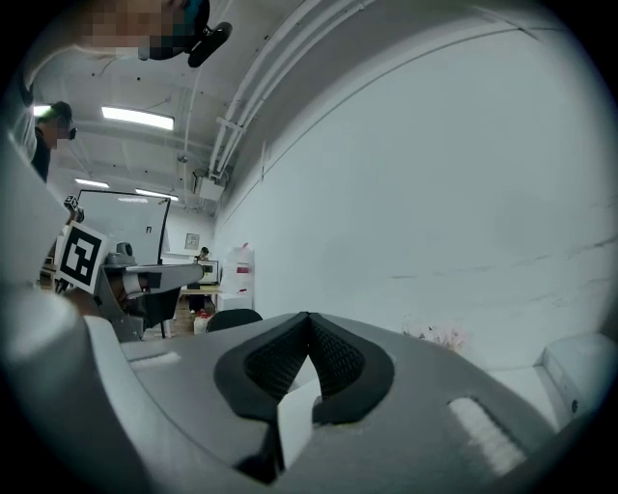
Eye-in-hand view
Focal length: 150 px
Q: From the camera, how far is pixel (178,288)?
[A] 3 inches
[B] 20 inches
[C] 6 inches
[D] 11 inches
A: [C] 6 inches
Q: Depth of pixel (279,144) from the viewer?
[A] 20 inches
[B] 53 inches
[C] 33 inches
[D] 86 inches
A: [B] 53 inches
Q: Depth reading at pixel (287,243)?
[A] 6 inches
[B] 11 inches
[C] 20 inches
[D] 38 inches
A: [D] 38 inches
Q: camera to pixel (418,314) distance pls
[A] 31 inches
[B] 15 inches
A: [B] 15 inches
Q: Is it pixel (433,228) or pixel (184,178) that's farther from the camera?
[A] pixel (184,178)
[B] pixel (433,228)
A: [A] pixel (184,178)
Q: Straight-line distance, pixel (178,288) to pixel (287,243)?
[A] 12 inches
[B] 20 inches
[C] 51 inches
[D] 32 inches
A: [D] 32 inches
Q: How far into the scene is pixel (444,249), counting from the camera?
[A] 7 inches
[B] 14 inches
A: [B] 14 inches
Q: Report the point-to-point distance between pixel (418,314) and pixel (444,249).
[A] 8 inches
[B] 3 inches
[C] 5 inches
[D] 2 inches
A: [A] 8 inches
